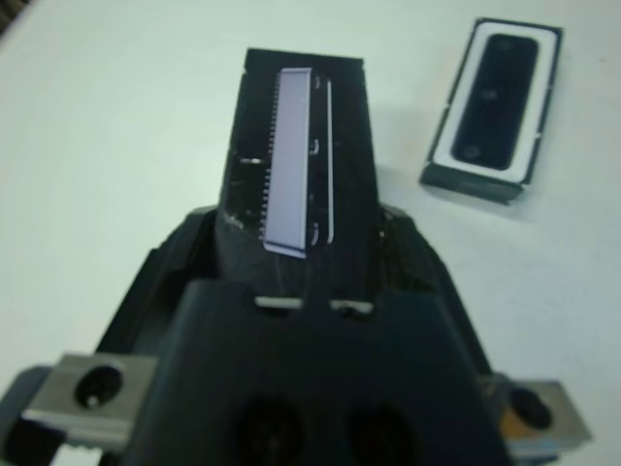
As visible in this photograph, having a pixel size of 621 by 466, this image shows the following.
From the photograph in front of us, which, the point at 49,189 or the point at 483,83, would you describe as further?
the point at 49,189

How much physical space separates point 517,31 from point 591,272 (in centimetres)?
14.4

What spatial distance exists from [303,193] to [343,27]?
20.6 cm

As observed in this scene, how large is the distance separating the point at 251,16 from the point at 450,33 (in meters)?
0.173

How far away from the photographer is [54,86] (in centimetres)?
31.5

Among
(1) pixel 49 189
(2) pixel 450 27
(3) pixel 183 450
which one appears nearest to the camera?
(3) pixel 183 450

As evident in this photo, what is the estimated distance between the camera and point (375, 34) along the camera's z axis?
0.722 ft

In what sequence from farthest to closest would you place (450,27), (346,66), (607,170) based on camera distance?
(450,27), (607,170), (346,66)

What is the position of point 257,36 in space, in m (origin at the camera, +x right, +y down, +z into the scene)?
(-0.032, -0.176, 0.253)

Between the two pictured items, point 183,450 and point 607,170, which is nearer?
point 183,450

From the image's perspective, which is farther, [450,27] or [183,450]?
[450,27]

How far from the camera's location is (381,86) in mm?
205

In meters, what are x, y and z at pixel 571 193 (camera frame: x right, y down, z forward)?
(0.152, -0.022, 0.154)

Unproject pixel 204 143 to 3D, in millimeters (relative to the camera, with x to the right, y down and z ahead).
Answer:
(-72, -74, 232)

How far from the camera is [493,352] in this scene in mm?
142

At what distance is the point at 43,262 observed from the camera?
0.237 meters

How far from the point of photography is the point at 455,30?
20.3 cm

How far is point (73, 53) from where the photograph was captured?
1.076 feet

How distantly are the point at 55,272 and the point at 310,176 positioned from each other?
243 millimetres

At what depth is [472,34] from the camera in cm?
17.4

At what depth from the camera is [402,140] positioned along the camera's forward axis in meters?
0.188

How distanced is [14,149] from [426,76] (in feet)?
1.327

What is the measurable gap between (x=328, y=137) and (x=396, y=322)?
0.077 meters
